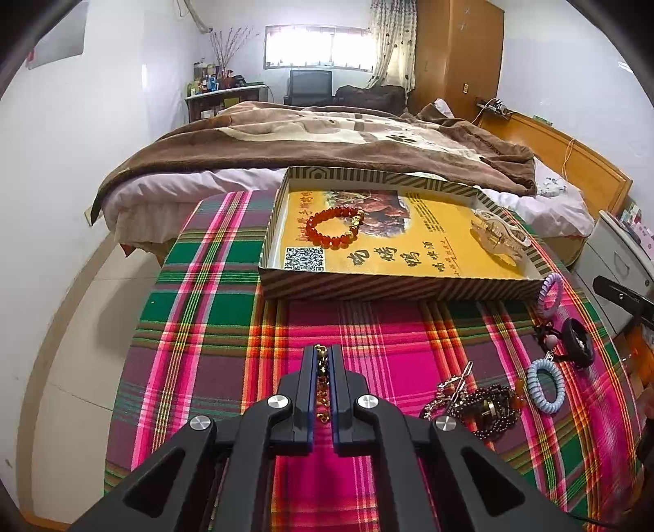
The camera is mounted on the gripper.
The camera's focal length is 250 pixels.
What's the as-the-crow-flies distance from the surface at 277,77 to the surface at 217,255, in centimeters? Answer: Straight line: 265.6 centimeters.
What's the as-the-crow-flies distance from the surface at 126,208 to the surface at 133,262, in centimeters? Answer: Straight line: 69.8 centimeters.
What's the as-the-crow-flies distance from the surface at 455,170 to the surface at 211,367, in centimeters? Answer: Straight line: 89.2 centimeters.
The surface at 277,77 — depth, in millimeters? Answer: 1861 millimeters from the camera.
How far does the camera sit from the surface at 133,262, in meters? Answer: About 0.978 meters.
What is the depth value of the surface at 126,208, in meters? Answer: Somewhere near 0.457 meters.
